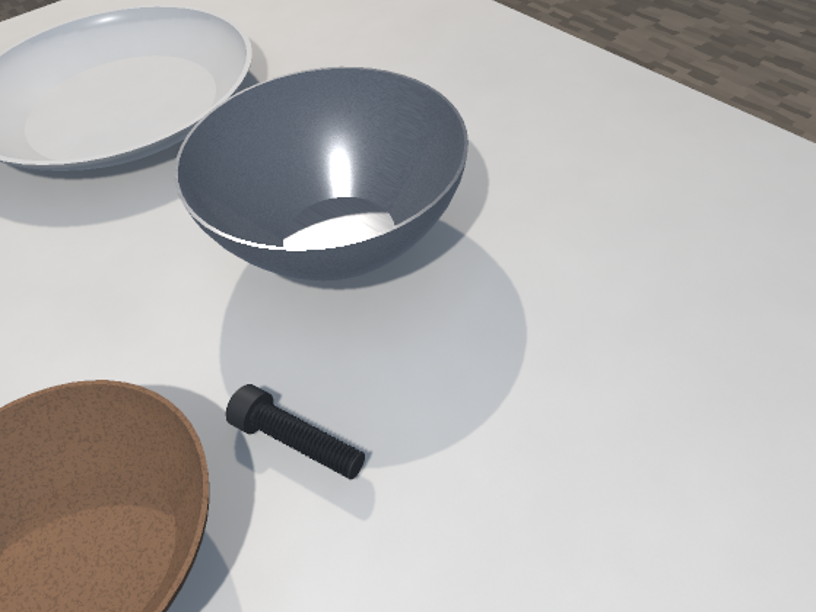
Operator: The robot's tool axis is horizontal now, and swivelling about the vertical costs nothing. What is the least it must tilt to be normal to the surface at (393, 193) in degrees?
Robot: 45°
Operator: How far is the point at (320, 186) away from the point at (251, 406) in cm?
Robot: 15 cm
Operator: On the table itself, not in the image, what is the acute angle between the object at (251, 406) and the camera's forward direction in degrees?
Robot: 56°
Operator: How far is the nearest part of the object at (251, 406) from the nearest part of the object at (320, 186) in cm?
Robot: 5 cm
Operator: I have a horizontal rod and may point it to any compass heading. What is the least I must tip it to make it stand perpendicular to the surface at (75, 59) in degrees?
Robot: 56°
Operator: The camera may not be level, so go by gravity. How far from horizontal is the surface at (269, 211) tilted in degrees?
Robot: 46°
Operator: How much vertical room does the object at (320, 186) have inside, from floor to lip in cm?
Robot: 6 cm
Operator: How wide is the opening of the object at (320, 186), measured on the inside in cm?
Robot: 13 cm
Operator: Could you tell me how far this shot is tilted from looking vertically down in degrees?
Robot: 39°
